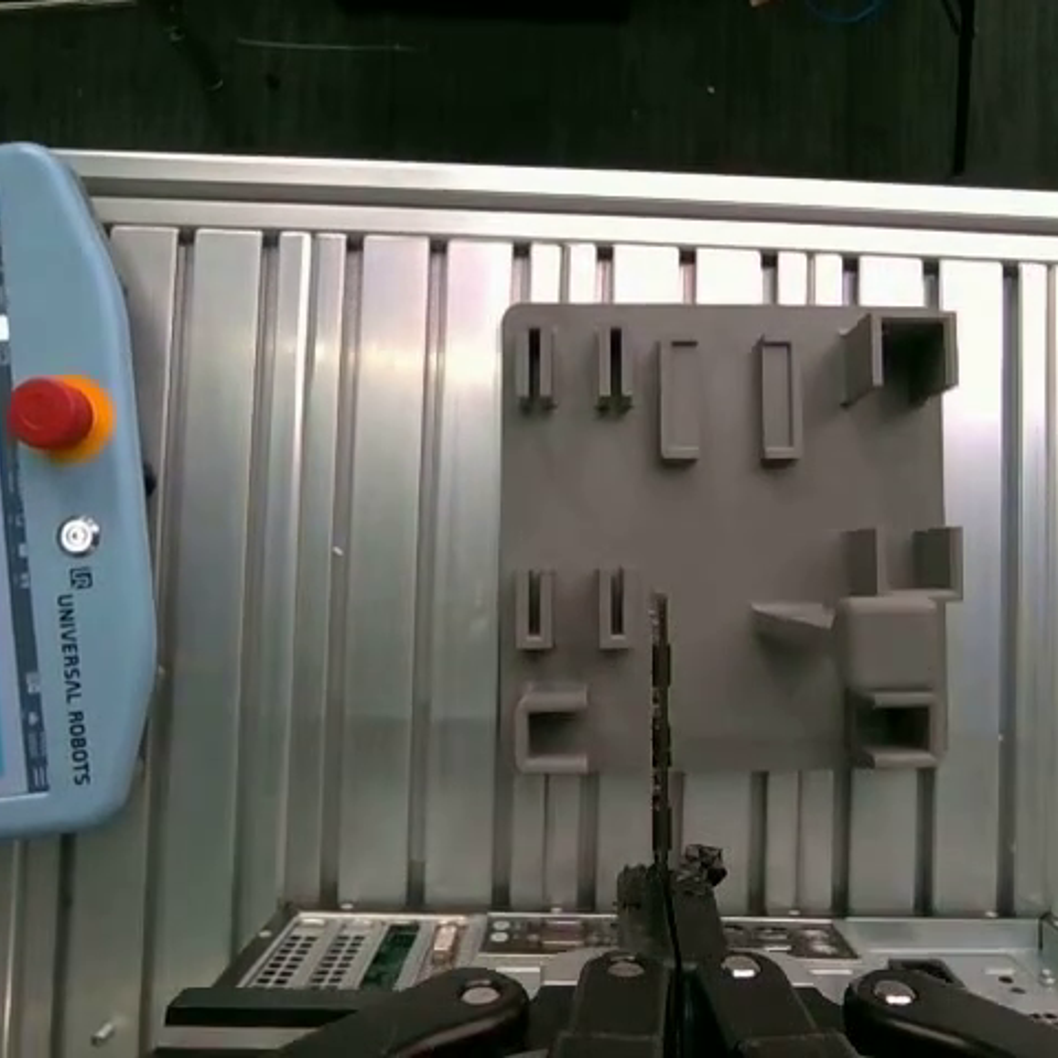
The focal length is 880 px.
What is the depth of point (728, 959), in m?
0.119
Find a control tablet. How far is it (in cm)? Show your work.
Position in the image: (95, 660)
Edges: (30, 146), (30, 834)
Size in the image = 834 - 146 = 688 px
Real size ≈ 29.0 cm
Depth = focal length * real size / size in the image = 880 * 29.0 / 688 = 37.1 cm
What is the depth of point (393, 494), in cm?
40.7
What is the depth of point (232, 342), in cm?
40.6
